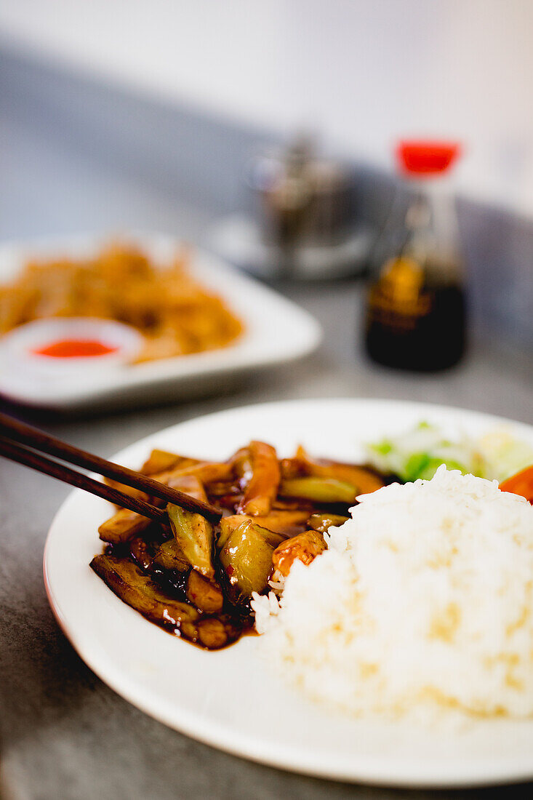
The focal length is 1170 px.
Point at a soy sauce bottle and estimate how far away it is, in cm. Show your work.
Position in the image: (418, 269)
Opposite edges: (413, 369), (426, 142)
Size in the image = √((426 - 413)² + (369 - 142)²) = 227 px
Actual size ≈ 13.4 cm
Distance = focal length × actual size / size in the image = 1170 × 13.4 / 227 = 69.1 cm
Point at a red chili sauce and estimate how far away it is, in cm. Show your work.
Position in the image: (75, 349)
Opposite edges: (33, 350), (118, 348)
Size in the image = √((118 - 33)² + (350 - 348)²) = 85 px
Actual size ≈ 5.0 cm
Distance = focal length × actual size / size in the image = 1170 × 5.0 / 85 = 68.8 cm
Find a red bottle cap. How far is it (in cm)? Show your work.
Position in the image: (426, 156)
Opposite edges: (397, 158), (459, 153)
Size in the image = √((459 - 397)² + (158 - 153)²) = 62 px
Actual size ≈ 3.5 cm
Distance = focal length × actual size / size in the image = 1170 × 3.5 / 62 = 66.0 cm
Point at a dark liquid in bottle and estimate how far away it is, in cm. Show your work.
Position in the image: (416, 328)
Opposite edges: (366, 333), (464, 323)
Size in the image = √((464 - 366)² + (333 - 323)²) = 99 px
Actual size ≈ 5.9 cm
Distance = focal length × actual size / size in the image = 1170 × 5.9 / 99 = 69.7 cm
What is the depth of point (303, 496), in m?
0.54
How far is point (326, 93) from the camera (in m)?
0.91
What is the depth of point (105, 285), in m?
0.75
